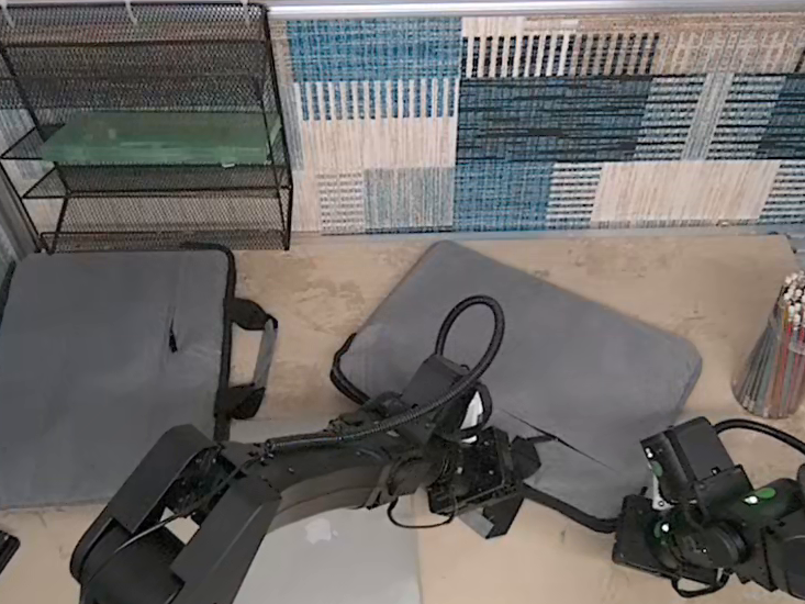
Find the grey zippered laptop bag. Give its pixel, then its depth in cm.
(93, 360), 107.4 cm
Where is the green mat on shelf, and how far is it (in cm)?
(248, 138), 94.6 cm
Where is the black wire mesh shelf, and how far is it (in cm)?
(119, 130), 99.7 cm
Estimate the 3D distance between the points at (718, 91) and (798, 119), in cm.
13.1
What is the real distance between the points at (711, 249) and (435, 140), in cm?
44.3
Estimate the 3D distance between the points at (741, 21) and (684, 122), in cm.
15.7
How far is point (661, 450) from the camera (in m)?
0.737
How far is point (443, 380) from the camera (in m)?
0.771
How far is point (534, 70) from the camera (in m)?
1.069
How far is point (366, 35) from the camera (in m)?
1.024
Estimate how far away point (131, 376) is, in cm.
107.6
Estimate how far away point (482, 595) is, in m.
0.903
